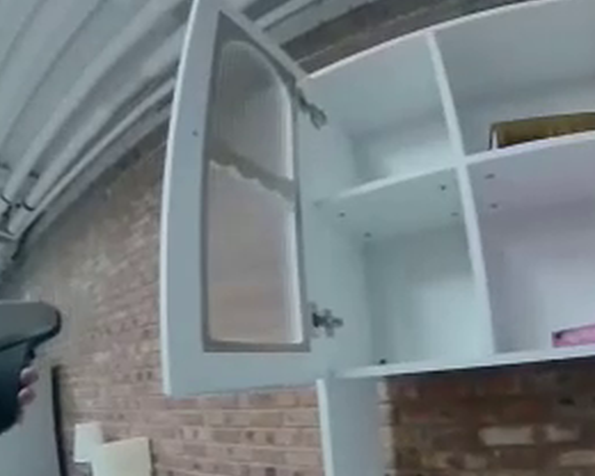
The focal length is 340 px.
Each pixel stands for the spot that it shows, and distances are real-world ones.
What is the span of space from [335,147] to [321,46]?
0.687m

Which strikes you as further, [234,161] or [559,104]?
[559,104]

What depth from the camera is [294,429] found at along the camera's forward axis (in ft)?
2.972

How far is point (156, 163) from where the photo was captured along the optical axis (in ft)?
5.682

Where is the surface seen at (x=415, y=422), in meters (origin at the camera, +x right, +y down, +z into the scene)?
(0.279, 0.435, 0.716)

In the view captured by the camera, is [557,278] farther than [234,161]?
Yes

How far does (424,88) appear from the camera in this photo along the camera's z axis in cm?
78.7

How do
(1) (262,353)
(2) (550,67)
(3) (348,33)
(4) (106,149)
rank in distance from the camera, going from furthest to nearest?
1. (4) (106,149)
2. (3) (348,33)
3. (2) (550,67)
4. (1) (262,353)

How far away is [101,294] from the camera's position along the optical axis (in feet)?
5.807

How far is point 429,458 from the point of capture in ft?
2.188

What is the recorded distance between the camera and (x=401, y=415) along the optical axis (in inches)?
29.17

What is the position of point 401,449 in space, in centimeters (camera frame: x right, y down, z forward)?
(24.8, 51.2, 71.2)

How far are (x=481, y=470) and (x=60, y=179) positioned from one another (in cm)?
252.4

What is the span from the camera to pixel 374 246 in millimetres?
831

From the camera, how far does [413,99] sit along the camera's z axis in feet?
2.711

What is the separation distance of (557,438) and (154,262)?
157.5 centimetres

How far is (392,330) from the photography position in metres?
0.741

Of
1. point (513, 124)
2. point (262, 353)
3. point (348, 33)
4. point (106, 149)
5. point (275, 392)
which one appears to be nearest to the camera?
point (262, 353)

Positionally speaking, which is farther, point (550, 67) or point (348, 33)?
point (348, 33)

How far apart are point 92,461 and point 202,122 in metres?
1.334

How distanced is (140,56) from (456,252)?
4.721 ft

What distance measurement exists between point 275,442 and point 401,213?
0.759 meters

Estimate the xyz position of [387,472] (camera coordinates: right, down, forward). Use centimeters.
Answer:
(21.6, 58.1, 71.1)
